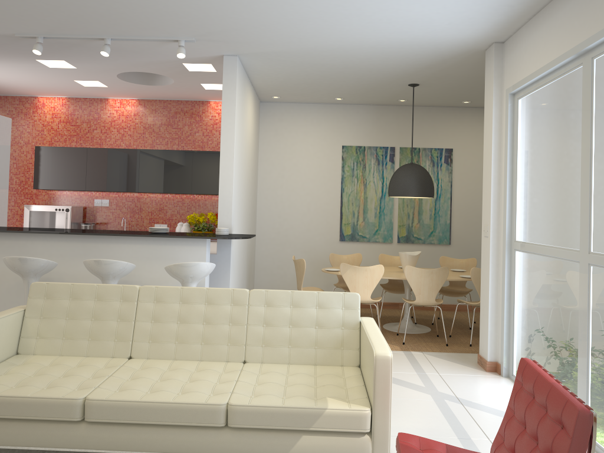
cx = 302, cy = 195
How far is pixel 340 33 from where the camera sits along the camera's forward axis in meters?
4.99

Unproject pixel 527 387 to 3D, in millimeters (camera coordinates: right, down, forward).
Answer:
(1016, 865, 2351)

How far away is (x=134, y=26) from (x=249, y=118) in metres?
2.26

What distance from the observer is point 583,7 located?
3.58 meters

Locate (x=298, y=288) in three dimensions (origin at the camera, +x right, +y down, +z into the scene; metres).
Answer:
(-0.04, 1.18, 6.62)

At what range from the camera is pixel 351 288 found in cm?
606

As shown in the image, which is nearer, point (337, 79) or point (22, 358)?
point (22, 358)

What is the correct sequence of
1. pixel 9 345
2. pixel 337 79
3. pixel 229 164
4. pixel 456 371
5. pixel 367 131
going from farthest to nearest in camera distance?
pixel 367 131 → pixel 337 79 → pixel 229 164 → pixel 456 371 → pixel 9 345

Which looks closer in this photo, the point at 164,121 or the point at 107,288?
the point at 107,288

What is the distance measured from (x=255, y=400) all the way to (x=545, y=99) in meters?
3.27

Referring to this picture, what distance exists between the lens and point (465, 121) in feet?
26.9

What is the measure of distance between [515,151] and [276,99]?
4181 millimetres

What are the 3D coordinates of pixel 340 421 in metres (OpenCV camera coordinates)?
(0.21, 1.21, 2.80)

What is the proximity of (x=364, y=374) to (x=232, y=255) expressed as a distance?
2.84m

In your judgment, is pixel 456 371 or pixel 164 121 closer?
pixel 456 371

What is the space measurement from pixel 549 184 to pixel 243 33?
3.08m

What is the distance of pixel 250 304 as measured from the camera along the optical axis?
3660 mm

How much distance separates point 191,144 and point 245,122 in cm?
197

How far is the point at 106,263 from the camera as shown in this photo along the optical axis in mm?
4564

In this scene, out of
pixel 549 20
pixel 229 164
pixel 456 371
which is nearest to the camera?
pixel 549 20

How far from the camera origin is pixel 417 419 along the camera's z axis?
150 inches

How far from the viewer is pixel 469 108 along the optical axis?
8.21 m

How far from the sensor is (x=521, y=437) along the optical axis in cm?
226
